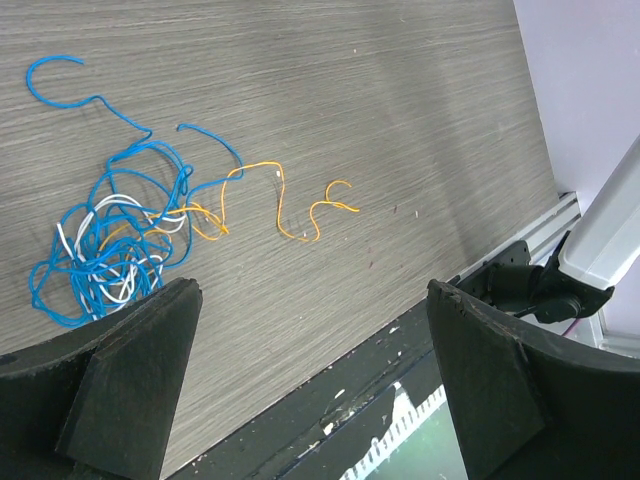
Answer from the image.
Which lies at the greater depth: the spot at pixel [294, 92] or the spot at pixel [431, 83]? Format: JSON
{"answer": "spot at pixel [431, 83]"}
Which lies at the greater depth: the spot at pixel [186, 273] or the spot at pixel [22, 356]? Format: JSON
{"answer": "spot at pixel [186, 273]"}
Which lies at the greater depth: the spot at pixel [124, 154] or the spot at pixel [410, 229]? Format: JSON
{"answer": "spot at pixel [410, 229]"}
